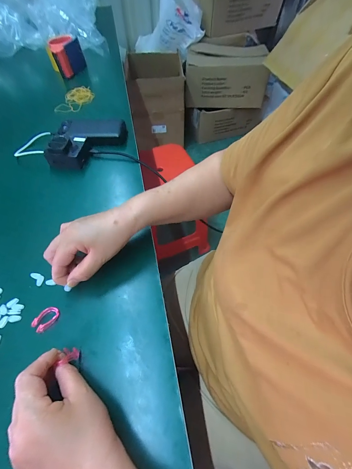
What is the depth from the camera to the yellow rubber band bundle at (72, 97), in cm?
64.4
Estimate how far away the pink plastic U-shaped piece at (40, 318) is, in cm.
31.5
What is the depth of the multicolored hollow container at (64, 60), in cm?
72.5
